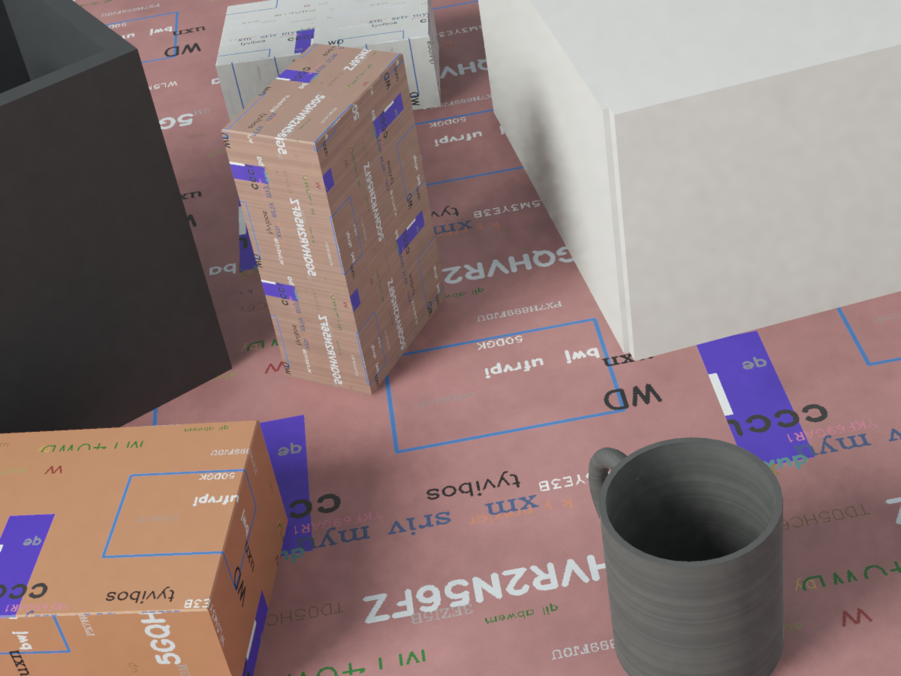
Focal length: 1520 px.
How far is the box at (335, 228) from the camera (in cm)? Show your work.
Physical size ≈ 20.0 cm
Endpoints: (304, 52), (365, 393)
Apparent size = sqrt((365 - 304)^2 + (393 - 52)^2) = 346 px
Distance from the camera = focal length * physical size / apparent size = 1520 * 20.0 / 346 = 87.9 cm
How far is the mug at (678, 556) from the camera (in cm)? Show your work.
Physical size ≈ 7.7 cm
Endpoints: (604, 557), (782, 556)
Apparent size = sqrt((782 - 604)^2 + (557 - 556)^2) = 178 px
Distance from the camera = focal length * physical size / apparent size = 1520 * 7.7 / 178 = 65.8 cm
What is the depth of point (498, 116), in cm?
111.6
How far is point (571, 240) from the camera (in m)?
0.96
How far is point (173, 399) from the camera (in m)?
0.92
